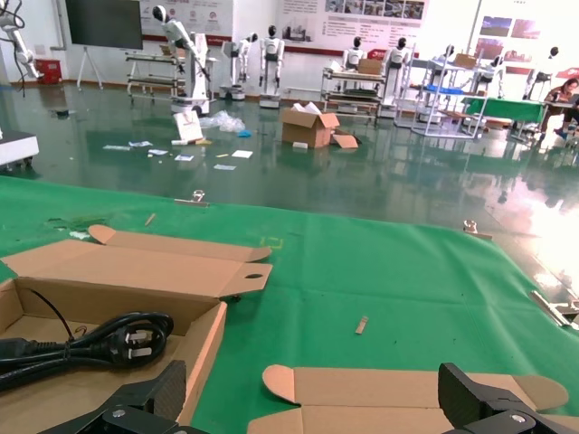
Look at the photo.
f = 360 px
What's the distance between the point at (x=241, y=247) and the plain lid at (x=398, y=390)?

33.7 centimetres

need distance the point at (x=51, y=316) to the point at (x=4, y=198)

42.5 centimetres

Depth of the point at (x=51, y=316) from the viewer?

40.8 centimetres

Which lies at the greater depth: the point at (x=367, y=80) or the plain lid at (x=398, y=390)?

the point at (x=367, y=80)

Range to the point at (x=241, y=247)?

60.3 centimetres

What's the additional depth of the point at (x=4, y=198) compared with the point at (x=413, y=360)?

28.3 centimetres

How much distance separates the camera from the point at (x=347, y=267)?

57.4 centimetres

